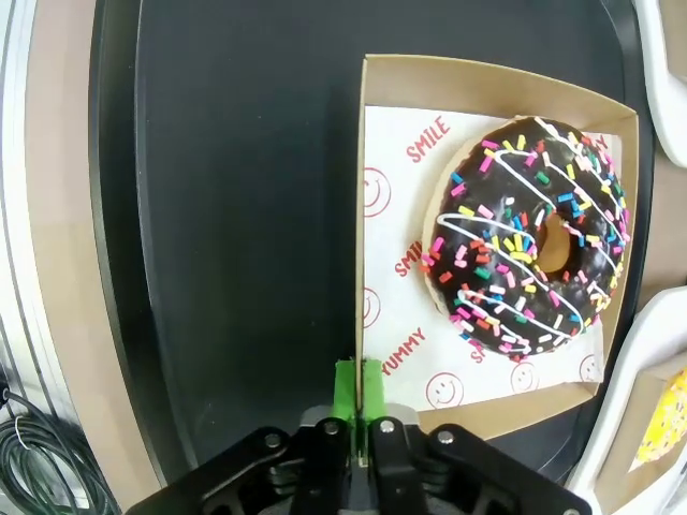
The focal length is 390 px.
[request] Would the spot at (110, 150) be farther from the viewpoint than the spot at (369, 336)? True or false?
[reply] false
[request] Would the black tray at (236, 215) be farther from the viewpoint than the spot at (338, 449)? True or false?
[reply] true
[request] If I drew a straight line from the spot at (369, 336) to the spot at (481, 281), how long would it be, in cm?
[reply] approx. 4.8 centimetres
